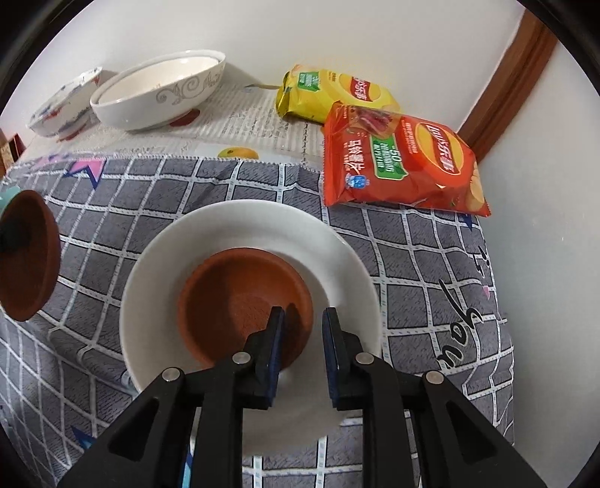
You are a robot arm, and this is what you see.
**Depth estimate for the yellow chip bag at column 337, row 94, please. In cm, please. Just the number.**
23.1

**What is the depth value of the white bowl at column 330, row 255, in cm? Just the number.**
12.2

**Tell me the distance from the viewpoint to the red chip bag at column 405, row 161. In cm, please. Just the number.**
17.5

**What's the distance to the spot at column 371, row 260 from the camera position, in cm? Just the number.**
17.4

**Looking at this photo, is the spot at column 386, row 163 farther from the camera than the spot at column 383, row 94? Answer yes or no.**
no

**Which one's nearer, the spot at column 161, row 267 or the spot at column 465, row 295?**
spot at column 161, row 267

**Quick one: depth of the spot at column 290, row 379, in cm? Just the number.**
11.5

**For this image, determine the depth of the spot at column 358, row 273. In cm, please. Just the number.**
11.3

